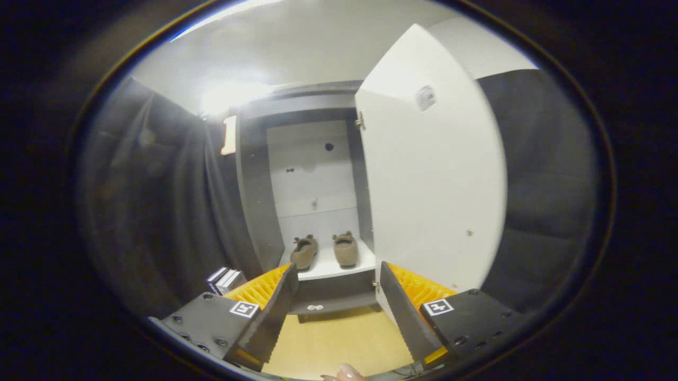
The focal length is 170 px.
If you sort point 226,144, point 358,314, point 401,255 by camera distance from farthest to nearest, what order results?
1. point 226,144
2. point 358,314
3. point 401,255

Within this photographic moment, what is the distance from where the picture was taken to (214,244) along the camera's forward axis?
77.1 centimetres

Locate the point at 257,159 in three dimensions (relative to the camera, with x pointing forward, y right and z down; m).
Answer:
(0.517, -0.285, -0.145)

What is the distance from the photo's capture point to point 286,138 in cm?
68.7

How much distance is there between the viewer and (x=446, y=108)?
0.16 m

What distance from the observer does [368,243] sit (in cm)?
61.8

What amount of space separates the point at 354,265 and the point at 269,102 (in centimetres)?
59.3

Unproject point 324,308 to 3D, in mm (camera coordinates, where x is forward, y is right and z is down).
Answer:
(496, -65, 456)

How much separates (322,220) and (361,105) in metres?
0.54

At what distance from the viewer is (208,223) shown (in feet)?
2.50

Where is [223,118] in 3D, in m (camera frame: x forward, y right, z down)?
(0.824, -0.785, -0.594)

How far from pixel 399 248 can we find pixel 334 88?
0.47 m

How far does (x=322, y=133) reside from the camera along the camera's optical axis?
71.3 cm

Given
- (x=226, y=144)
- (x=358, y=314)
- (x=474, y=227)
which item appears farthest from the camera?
(x=226, y=144)

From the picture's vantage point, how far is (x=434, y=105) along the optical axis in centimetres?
17.6

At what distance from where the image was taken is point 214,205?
81.5 centimetres

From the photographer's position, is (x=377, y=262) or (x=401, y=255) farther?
(x=377, y=262)

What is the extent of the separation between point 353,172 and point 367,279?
54.0cm

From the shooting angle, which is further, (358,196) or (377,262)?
(358,196)

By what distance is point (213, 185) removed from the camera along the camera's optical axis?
815 millimetres

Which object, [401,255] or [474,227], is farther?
[401,255]

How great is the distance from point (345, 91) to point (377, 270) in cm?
59.9

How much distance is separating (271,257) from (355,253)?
271mm
